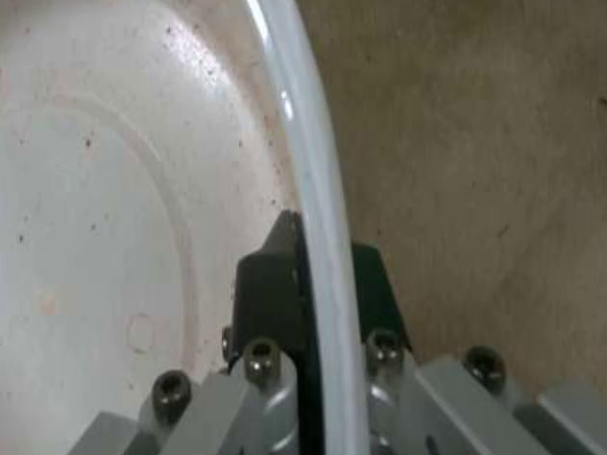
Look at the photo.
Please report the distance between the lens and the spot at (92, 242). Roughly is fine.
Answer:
It's 18 centimeters away.
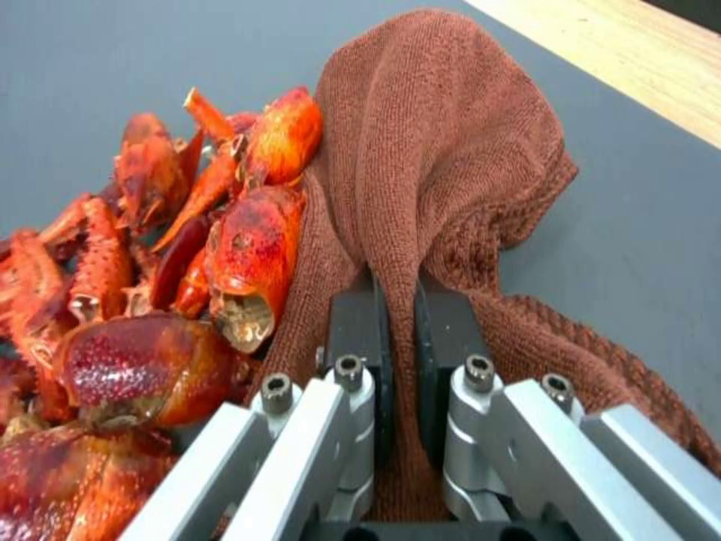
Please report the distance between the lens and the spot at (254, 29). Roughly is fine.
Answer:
It's 24 centimeters away.
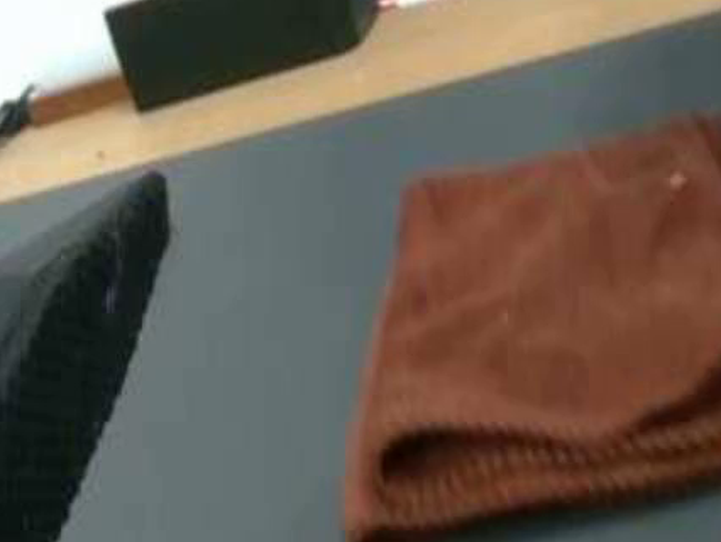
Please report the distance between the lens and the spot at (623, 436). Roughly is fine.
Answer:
It's 21 centimeters away.
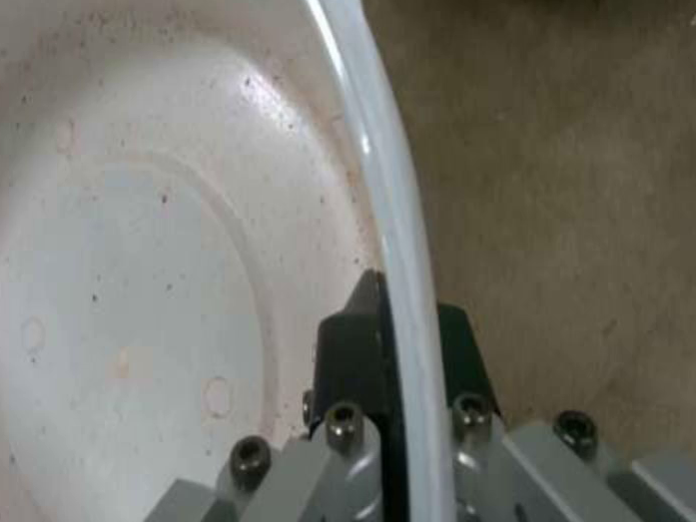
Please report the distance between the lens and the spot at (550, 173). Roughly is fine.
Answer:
It's 61 centimeters away.
